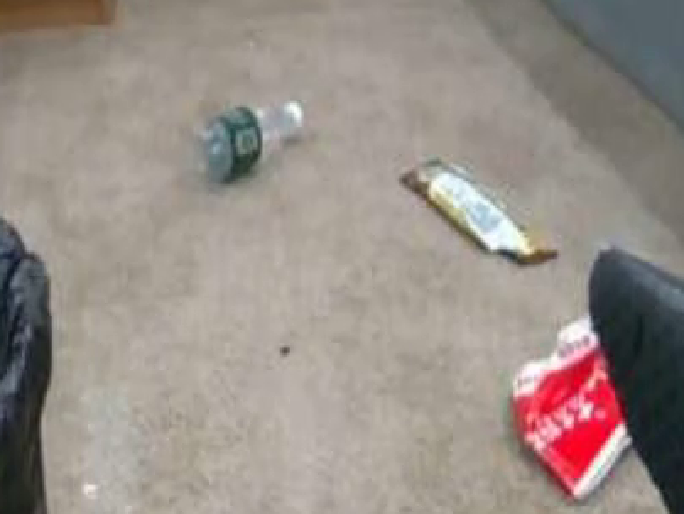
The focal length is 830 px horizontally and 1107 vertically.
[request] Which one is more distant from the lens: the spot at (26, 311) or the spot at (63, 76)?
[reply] the spot at (63, 76)
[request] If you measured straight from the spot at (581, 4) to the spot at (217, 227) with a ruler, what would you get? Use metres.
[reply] 0.8 metres
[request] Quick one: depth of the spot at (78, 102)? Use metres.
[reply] 1.2 metres
